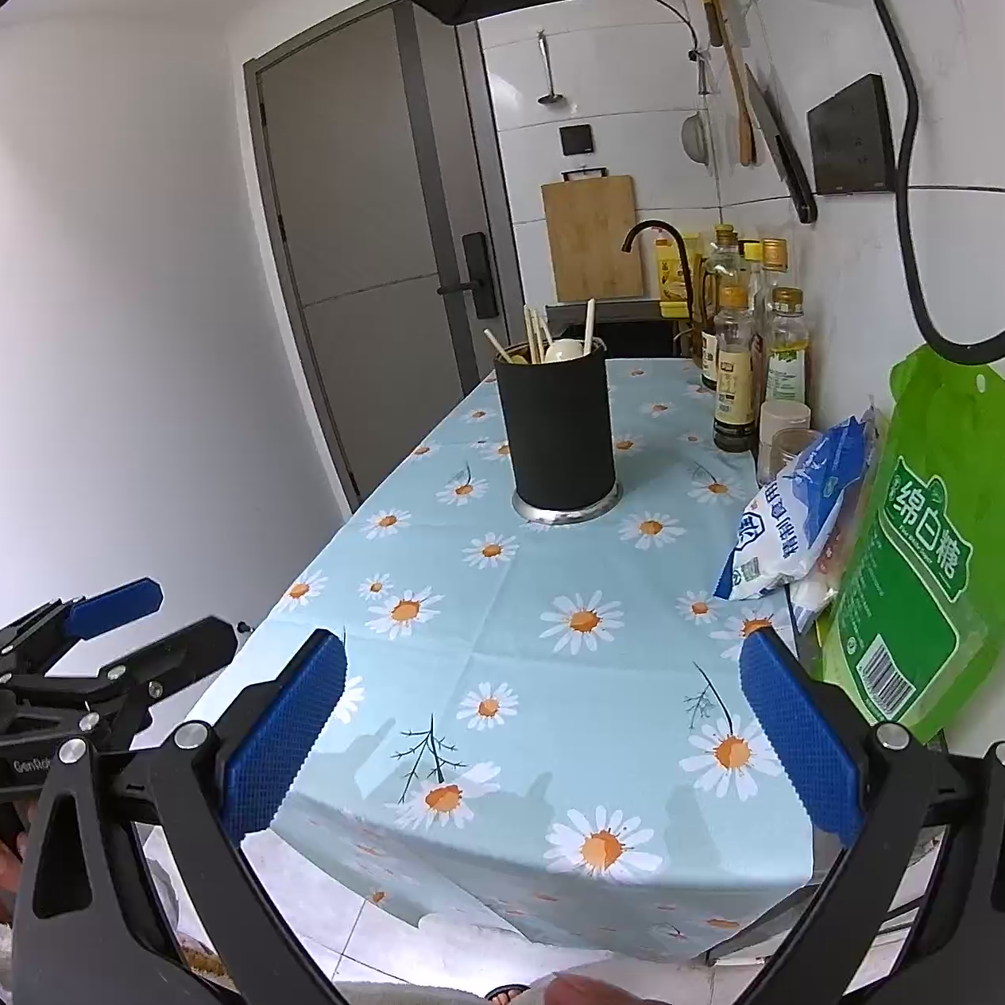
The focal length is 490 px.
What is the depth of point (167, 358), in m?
1.154
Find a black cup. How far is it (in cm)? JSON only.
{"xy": [556, 415], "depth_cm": 43.8}
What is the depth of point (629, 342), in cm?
129.3
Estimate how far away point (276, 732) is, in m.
0.075
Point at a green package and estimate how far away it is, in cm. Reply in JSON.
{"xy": [932, 644], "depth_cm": 16.4}
